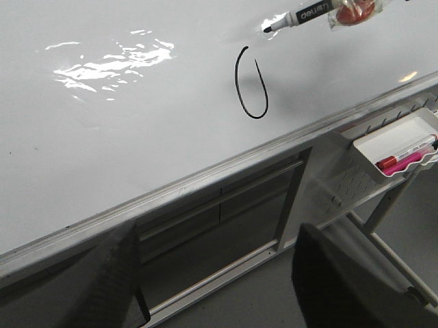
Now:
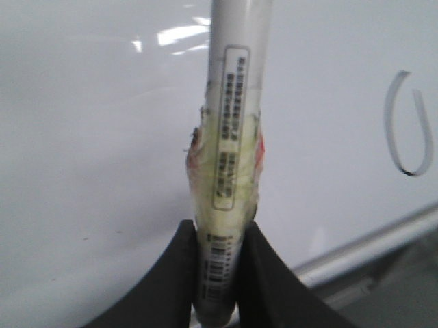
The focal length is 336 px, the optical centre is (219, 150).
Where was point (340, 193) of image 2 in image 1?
[208, 129]
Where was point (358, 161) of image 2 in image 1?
[218, 107]
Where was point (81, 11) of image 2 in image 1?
out of view
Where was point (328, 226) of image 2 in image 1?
[201, 153]
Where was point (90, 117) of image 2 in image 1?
[17, 61]
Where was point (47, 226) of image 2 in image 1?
out of view
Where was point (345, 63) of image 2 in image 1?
[201, 37]
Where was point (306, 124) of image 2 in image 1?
[177, 77]
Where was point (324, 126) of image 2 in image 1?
[191, 79]
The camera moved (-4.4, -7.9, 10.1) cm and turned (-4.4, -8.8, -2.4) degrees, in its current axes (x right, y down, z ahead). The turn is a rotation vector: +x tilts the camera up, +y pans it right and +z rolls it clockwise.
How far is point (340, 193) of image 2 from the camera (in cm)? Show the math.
Match in image 1: (208, 129)
Lens distortion: small
Without the rotation = (208, 129) rotated by (4.4, 8.8, 2.4) degrees = (261, 103)
Shift in y = 103 - 193 = -90 px
Pixels from centre = 103 - 150 = -47 px
Depth = (focal length × move down - pixels from centre × move ahead) / shift = (336 × (-7.9) - (-47) × 10.1) / (-90) = (-2654.4 - (-474.7)) / (-90) = -2179.7 / (-90) = 24.2 cm
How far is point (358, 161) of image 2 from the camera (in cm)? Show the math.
Match in image 1: (218, 107)
Lens distortion: small
Without the rotation = (218, 107) rotated by (4.4, 8.8, 2.4) degrees = (273, 81)
Shift in x = 273 - 358 = -85 px
Pixels from centre = 273 - 219 = 54 px
Depth = (focal length × move right - pixels from centre × move ahead) / shift = (336 × (-4.4) - 54 × 10.1) / (-85) = (-1478.4 - 545.4) / (-85) = -2023.8 / (-85) = 23.8 cm
